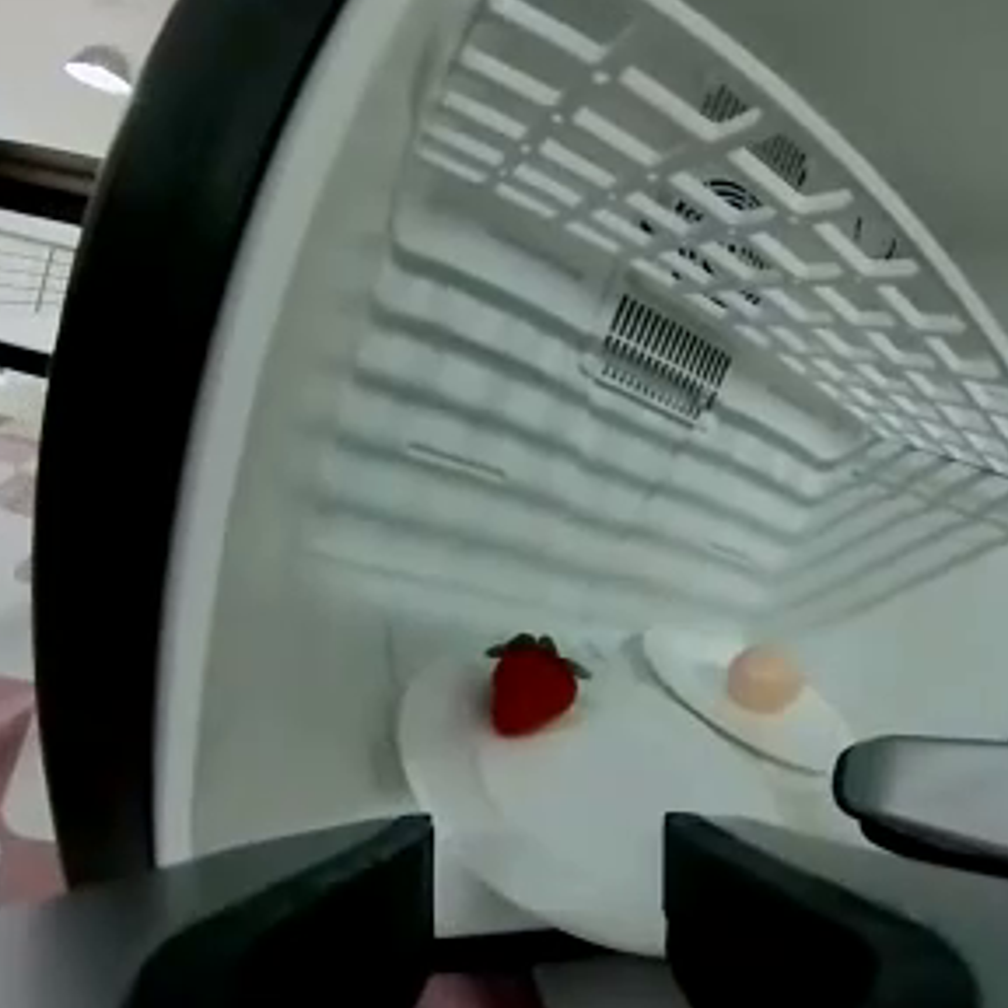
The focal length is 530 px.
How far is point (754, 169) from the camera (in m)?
0.118
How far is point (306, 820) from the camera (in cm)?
11.9
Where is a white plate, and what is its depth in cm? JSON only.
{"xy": [806, 740], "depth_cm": 28.4}
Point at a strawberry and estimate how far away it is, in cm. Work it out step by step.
Position in the image: (533, 684)
Opposite edges: (536, 638), (540, 729)
Apparent span = √((540 − 536)² + (729 − 638)²) = 91 px
Physical span ≈ 3.4 cm
Distance = focal length × physical span / apparent span = 530 × 3.4 / 91 = 19.8 cm
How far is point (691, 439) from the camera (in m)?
0.326
